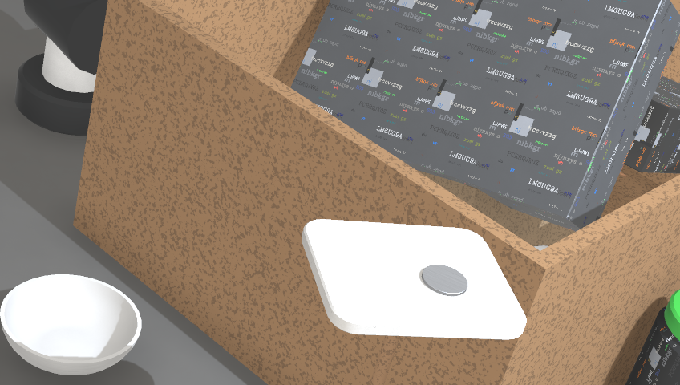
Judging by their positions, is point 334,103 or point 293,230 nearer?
point 293,230

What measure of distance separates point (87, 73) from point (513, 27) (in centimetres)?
39.5

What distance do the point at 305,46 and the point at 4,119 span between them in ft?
0.927

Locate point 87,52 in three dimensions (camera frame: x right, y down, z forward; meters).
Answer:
(-0.223, -0.123, 1.138)

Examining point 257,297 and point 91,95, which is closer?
point 257,297

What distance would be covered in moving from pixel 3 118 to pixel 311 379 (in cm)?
43.3

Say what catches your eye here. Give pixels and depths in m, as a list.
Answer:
- bowl [70, 323]: 0.953 m

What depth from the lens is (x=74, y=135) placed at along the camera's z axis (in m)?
1.180

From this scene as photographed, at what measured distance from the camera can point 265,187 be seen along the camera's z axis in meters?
0.900

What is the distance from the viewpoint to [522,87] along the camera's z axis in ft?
3.280

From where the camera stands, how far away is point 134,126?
0.977 m

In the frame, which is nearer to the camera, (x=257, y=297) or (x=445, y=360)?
(x=445, y=360)

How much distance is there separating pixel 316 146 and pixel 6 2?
0.639 m

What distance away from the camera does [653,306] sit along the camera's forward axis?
3.231 feet

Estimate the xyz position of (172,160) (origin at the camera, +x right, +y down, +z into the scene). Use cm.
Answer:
(-12.4, -2.4, 95.8)

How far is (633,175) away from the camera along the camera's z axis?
137.1 cm

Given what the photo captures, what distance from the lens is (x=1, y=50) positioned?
1281mm

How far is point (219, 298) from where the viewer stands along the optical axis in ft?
3.167
